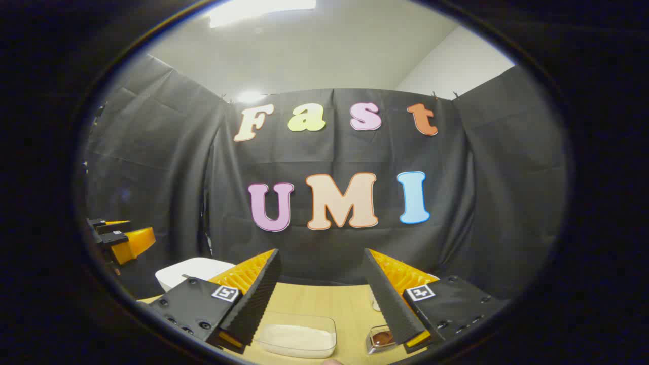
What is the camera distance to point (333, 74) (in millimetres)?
1855

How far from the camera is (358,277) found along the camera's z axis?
2.482 feet

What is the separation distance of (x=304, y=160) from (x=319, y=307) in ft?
2.67

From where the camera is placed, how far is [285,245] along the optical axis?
0.82m

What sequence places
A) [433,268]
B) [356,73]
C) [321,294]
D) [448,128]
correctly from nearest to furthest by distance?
[321,294], [433,268], [448,128], [356,73]

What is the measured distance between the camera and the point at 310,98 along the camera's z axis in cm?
100.7

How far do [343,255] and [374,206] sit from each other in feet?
1.10

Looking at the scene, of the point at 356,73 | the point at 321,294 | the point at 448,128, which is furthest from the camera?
the point at 356,73

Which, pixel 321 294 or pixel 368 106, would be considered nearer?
pixel 321 294

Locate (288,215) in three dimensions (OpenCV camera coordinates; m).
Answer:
(-0.193, 0.172, 0.837)

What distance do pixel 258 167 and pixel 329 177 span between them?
16.40 inches

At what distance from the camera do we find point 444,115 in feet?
2.89

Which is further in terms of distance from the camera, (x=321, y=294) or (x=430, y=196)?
(x=430, y=196)

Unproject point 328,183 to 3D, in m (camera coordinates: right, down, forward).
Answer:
(0.021, -0.020, 0.850)

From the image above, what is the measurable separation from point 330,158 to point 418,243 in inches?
27.98

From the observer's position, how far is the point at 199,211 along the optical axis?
0.77 meters

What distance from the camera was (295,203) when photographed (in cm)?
85.0

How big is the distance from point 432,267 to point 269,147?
124.8 centimetres

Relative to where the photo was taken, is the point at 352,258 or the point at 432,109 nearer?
the point at 352,258

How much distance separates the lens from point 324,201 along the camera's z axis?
83.7cm

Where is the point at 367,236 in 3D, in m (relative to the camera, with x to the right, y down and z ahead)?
(0.222, 0.291, 0.786)

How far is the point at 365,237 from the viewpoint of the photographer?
787 mm

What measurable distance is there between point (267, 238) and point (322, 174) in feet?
1.67
